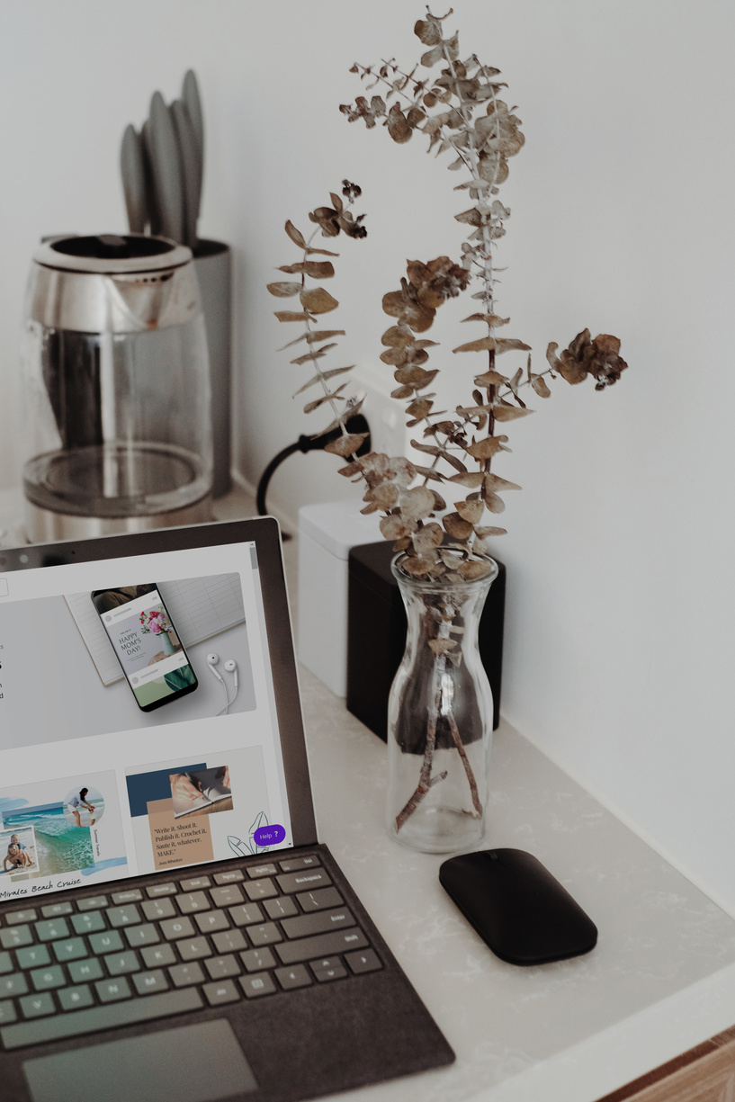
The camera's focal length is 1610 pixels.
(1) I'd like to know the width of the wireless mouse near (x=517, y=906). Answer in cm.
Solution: It measures about 5.5 cm.
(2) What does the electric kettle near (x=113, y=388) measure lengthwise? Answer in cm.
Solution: Around 23.1 cm long.
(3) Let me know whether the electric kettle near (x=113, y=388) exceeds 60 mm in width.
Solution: yep
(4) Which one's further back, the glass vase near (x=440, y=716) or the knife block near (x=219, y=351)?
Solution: The knife block is more distant.
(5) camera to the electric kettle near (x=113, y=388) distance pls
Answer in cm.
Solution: Roughly 126.4 cm.
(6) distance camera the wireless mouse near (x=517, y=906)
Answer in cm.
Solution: Approximately 90.1 cm.
